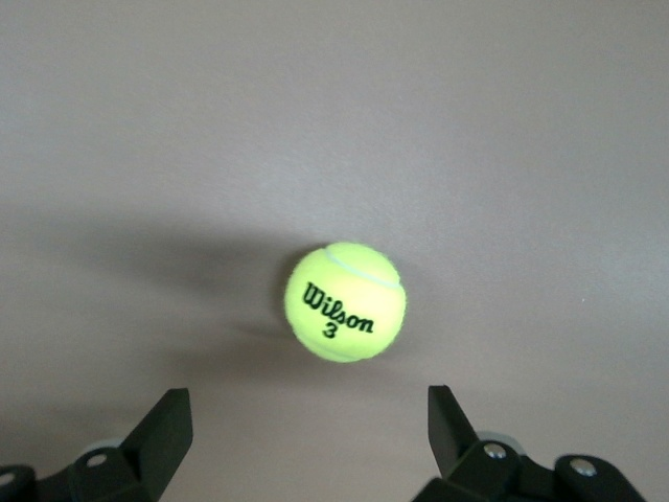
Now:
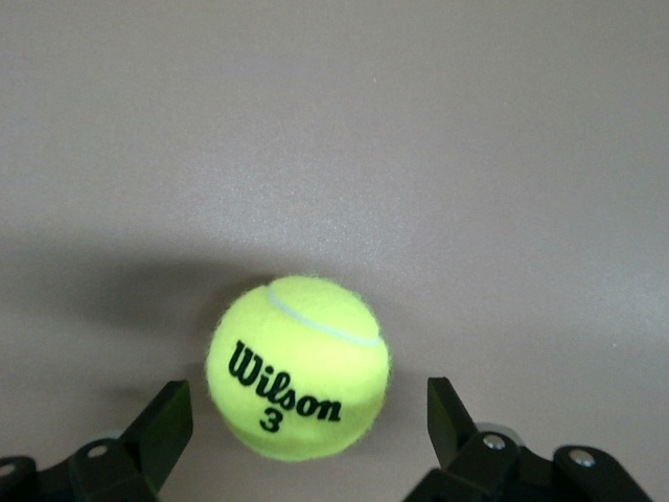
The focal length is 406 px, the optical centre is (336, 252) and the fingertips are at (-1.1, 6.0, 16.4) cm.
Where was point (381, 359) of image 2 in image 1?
[400, 297]
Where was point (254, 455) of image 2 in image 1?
[315, 359]
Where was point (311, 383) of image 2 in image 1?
[355, 308]
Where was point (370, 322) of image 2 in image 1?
[393, 273]
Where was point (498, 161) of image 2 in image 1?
[496, 157]
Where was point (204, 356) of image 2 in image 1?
[283, 293]
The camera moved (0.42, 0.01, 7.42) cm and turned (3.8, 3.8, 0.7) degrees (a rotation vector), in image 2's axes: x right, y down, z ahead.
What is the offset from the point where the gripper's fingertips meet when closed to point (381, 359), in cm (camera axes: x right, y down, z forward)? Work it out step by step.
Same point in image 1: (400, 297)
Lens distortion: small
Without the rotation = (400, 297) rotated by (-3.8, -3.8, -0.7) degrees = (374, 323)
Parallax in y = 323 - 359 = -36 px
Pixels from centre = 323 - 252 = 71 px
Depth = (focal length · move down - pixels from centre · move ahead) / parallax = (406 · 0.01 - 71 · 7.42) / (-36) = (4.06 - 526.82) / (-36) = -522.76 / (-36) = 14.5 cm
Right of the camera = (x - centre x) · depth / focal length = (381 - 336) · 14.5 / 406 = 1.6 cm
Down from the camera = (y - centre y) · depth / focal length = (359 - 252) · 14.5 / 406 = 3.8 cm
Offset = (right, down, depth) - fingertips = (1.6, 3.8, 14.5) - (-1.1, 6.0, 16.4) = (2.7, -2.2, -1.9) cm
Would closing now pinch that exact spot? no
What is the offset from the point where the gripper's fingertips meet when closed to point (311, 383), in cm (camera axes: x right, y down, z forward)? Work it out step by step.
Same point in image 1: (355, 308)
Lens distortion: small
Without the rotation = (355, 308) rotated by (-3.8, -3.8, -0.7) degrees = (329, 336)
Parallax in y = 336 - 383 = -47 px
Pixels from centre = 336 - 252 = 84 px
Depth = (focal length · move down - pixels from centre · move ahead) / parallax = (406 · 0.01 - 84 · 7.42) / (-47) = (4.06 - 623.28) / (-47) = -619.22 / (-47) = 13.2 cm
Right of the camera = (x - centre x) · depth / focal length = (311 - 336) · 13.2 / 406 = -0.8 cm
Down from the camera = (y - centre y) · depth / focal length = (383 - 252) · 13.2 / 406 = 4.3 cm
Offset = (right, down, depth) - fingertips = (-0.8, 4.3, 13.2) - (-1.1, 6.0, 16.4) = (0.3, -1.7, -3.2) cm
Would closing now pinch that exact spot? no
